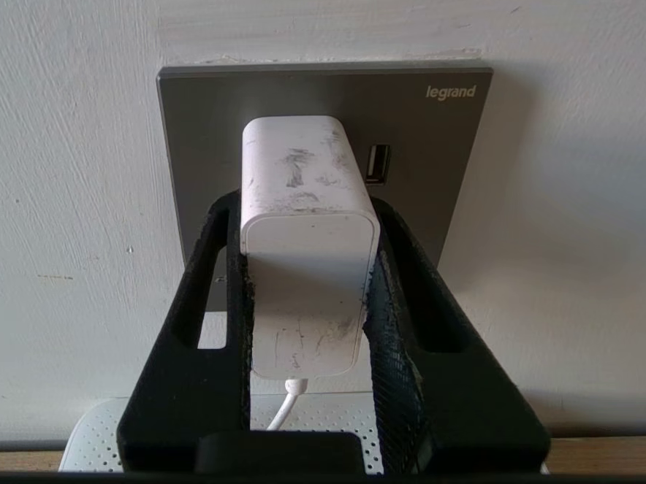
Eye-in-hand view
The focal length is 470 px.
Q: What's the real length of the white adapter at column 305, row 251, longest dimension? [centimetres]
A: ~7.2 centimetres.
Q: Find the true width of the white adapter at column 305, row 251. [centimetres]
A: ~3.0 centimetres.
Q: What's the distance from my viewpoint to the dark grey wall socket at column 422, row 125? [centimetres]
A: ~13.7 centimetres.
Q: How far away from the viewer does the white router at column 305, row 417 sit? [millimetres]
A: ~210 millimetres.
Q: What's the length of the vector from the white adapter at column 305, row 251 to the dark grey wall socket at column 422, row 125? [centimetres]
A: ~6.1 centimetres.
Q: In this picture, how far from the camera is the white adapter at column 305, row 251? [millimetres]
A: ~104 millimetres.
